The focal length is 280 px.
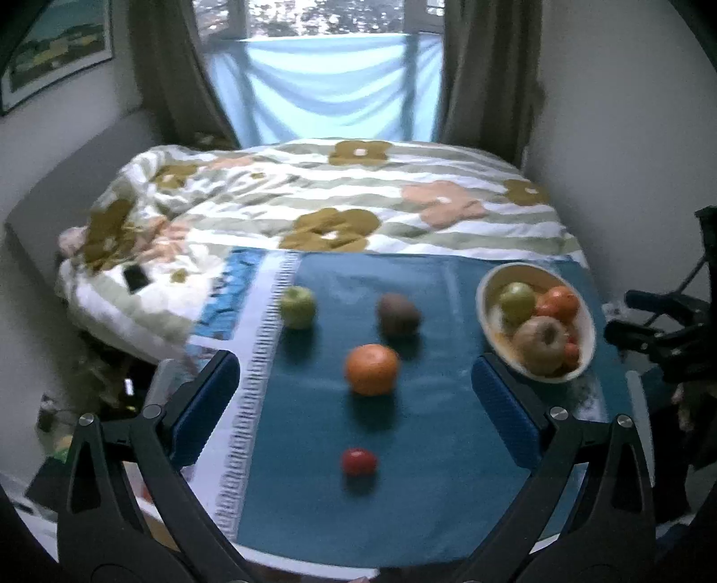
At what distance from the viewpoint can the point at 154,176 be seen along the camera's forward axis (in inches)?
34.27

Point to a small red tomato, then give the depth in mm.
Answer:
(359, 462), 214 mm

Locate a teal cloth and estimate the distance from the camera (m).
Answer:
[430, 431], 0.252 m

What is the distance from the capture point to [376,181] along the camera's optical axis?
95.4cm

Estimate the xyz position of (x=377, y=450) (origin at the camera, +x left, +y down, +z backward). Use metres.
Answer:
(-0.022, 0.181, -0.240)

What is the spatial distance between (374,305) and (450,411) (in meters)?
0.171

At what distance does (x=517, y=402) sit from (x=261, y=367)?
0.299m

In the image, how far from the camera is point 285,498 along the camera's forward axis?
0.202 metres

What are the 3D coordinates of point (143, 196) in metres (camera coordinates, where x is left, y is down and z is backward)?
(0.800, -0.291, -0.774)

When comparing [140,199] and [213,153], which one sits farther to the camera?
[213,153]

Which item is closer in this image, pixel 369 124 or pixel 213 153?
pixel 213 153

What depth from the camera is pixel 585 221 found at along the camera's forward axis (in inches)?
32.08

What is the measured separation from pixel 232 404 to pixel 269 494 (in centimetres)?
11.5

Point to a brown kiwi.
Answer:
(398,315)

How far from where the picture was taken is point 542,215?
2.587 feet

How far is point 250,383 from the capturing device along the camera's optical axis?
292mm

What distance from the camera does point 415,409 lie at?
270mm

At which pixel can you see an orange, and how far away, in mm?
(372, 369), 261 mm

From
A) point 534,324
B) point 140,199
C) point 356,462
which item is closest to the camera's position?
point 356,462

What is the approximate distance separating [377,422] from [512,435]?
0.733 ft

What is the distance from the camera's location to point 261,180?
97.1cm
